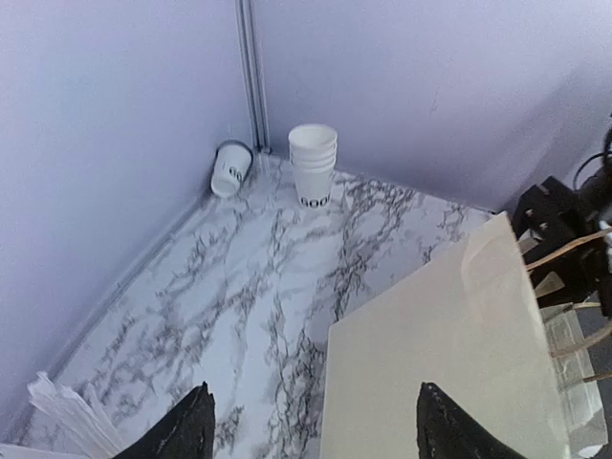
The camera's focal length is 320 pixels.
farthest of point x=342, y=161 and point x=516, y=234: Point x=342, y=161.
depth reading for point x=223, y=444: 36.3 centimetres.
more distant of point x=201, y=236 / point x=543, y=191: Point x=201, y=236.
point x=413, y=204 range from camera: 67.5 centimetres.
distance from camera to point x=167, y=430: 6.5 centimetres.
